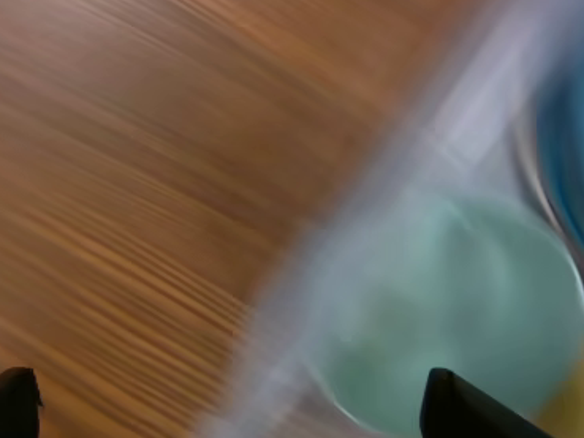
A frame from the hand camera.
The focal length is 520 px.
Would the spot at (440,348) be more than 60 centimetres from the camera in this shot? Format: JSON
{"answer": false}
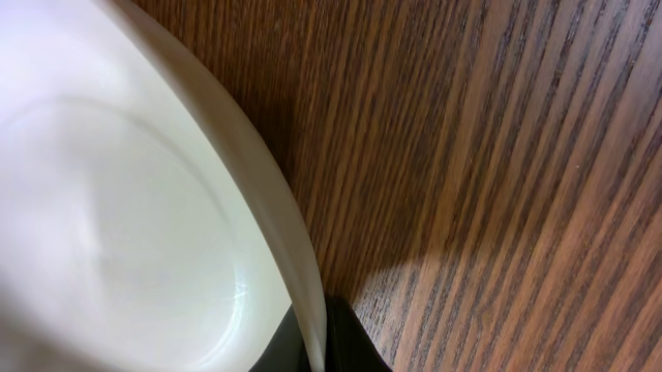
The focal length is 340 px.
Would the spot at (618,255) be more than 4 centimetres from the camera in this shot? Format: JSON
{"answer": true}
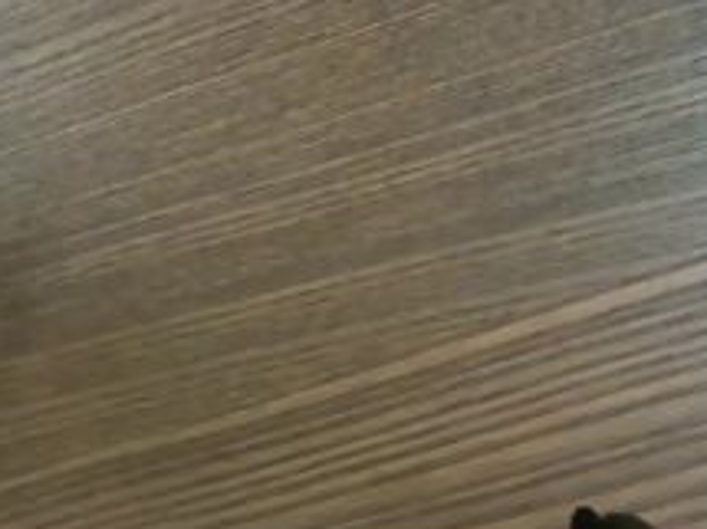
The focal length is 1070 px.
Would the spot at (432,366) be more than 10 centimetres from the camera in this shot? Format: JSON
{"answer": true}
